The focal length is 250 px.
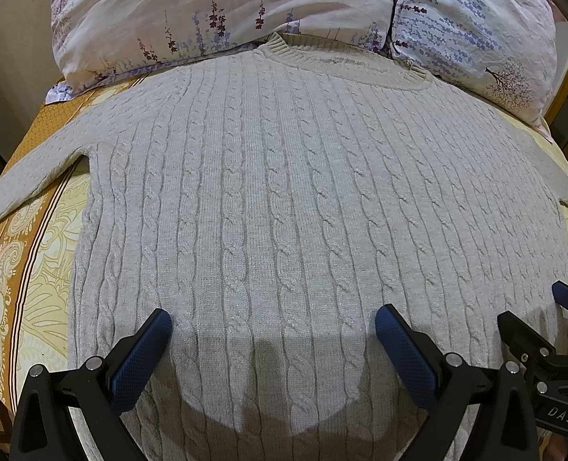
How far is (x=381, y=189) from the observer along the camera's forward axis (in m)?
0.14

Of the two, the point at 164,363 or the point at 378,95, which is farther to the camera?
the point at 378,95

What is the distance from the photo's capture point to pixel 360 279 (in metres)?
0.12

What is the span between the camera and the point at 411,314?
0.11 metres

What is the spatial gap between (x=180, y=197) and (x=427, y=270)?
5.82 inches

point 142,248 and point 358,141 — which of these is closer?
point 142,248

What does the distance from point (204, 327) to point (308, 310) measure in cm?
4.9

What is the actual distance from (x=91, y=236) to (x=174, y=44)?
0.854ft

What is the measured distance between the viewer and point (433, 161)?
0.527 feet

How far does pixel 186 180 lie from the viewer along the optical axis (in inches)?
5.54

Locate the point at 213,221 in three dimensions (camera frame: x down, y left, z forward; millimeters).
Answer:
(-5, 37, 127)

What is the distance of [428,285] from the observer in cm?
11.6

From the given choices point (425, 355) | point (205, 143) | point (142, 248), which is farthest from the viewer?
point (205, 143)

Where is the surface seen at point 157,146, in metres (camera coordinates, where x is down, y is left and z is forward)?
(-0.062, 0.091, 0.154)

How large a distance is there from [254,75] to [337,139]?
0.12 meters

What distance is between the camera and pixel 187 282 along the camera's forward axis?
0.11 meters

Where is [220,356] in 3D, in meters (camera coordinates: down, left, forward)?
(0.056, 0.028, 0.096)

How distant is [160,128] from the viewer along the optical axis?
0.16 meters

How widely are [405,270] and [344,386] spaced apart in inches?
2.67

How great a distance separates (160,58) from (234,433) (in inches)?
15.22

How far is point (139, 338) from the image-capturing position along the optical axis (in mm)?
75

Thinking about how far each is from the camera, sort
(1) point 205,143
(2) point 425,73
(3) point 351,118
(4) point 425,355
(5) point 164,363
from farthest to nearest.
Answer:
(2) point 425,73 > (3) point 351,118 > (1) point 205,143 > (5) point 164,363 > (4) point 425,355
